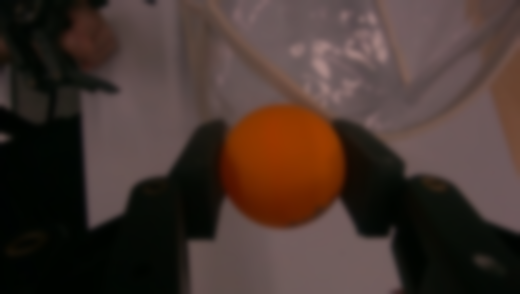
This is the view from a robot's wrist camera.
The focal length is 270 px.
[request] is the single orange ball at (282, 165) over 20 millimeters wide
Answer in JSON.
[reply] {"result": true}
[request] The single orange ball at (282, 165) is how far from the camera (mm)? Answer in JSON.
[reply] {"result_mm": 84}
